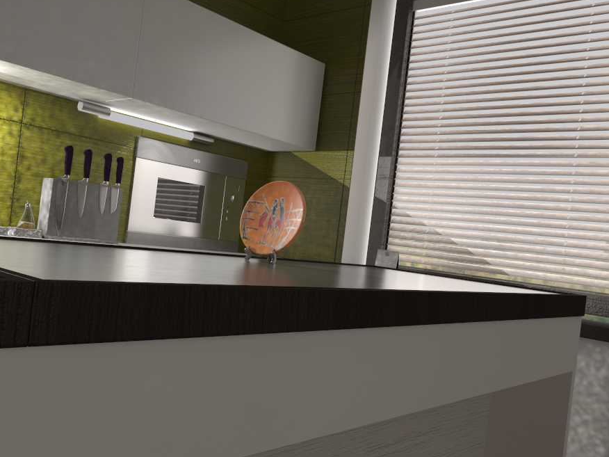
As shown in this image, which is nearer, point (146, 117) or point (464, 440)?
point (464, 440)

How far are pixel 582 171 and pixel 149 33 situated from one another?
1742 mm

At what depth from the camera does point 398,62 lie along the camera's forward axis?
2.98m

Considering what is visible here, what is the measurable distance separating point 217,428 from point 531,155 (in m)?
2.22

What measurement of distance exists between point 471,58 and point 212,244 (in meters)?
10.1

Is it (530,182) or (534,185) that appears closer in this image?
(530,182)

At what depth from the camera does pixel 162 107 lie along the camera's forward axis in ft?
7.74

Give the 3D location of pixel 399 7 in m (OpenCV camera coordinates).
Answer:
(0.46, -1.07, 3.01)

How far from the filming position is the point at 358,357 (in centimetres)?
86

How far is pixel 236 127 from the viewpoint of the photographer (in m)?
2.64

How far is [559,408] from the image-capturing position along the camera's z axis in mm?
1601

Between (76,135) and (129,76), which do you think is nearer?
(129,76)

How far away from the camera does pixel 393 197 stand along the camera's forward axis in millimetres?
2986

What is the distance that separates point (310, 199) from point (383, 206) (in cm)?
36

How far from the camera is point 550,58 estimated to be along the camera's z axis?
39.7 ft

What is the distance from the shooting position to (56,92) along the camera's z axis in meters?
2.31

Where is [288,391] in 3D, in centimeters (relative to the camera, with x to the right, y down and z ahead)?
(-2, 20, 75)

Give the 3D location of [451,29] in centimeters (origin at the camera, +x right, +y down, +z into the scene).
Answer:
(277, -375, 1174)

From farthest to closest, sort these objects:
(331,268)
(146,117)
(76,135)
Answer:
(146,117)
(76,135)
(331,268)

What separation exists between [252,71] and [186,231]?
80 centimetres

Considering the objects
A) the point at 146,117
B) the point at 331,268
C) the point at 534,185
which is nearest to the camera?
the point at 331,268

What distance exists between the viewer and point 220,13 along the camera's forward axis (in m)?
2.95

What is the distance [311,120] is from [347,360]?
7.49 ft
